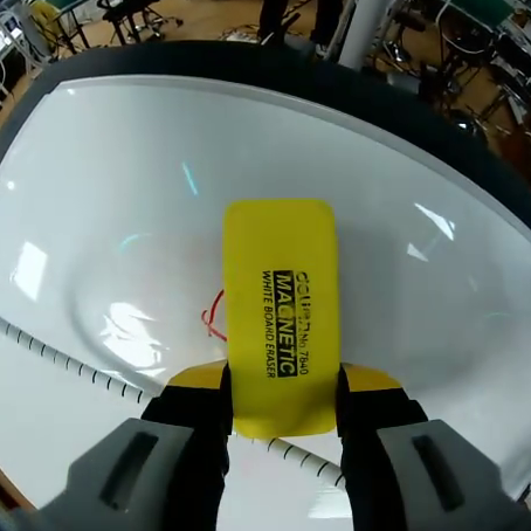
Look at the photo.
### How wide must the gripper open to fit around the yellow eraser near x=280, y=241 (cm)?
4.3 centimeters.

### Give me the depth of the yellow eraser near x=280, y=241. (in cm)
9.5 centimeters.

